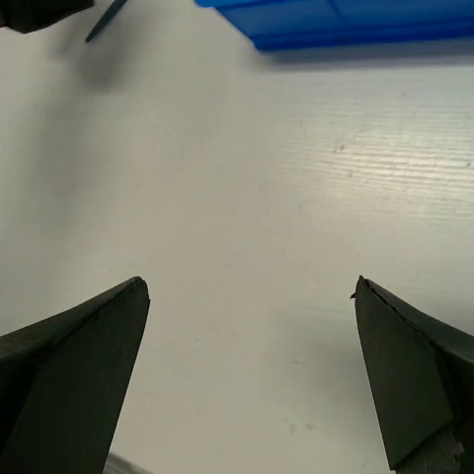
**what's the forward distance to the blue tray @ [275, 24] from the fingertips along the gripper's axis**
223 millimeters ahead.

